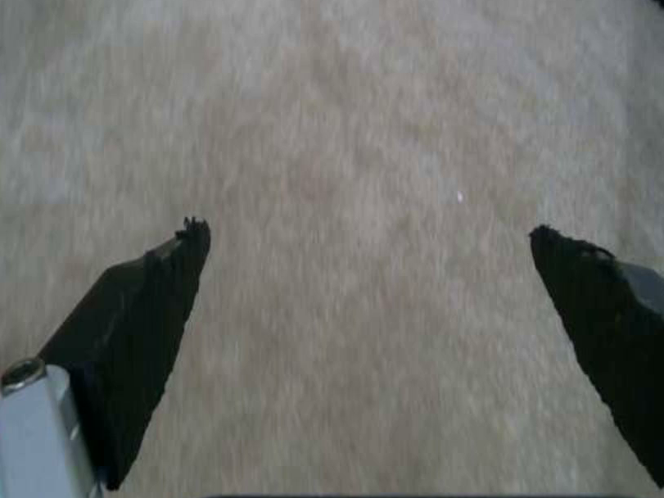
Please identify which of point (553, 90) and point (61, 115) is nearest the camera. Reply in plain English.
Checking point (553, 90) against point (61, 115), the one with less depth is point (61, 115).

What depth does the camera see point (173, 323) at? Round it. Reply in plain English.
Along the camera's viewing axis, point (173, 323) is 0.10 metres out.

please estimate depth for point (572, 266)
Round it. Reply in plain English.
The distance between the lens and point (572, 266) is 0.10 metres.

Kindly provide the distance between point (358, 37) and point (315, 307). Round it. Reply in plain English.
The actual distance between point (358, 37) and point (315, 307) is close to 0.23 metres.

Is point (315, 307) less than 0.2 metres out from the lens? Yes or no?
No.

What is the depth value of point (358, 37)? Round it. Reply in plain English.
In this image, the depth of point (358, 37) is roughly 0.41 metres.

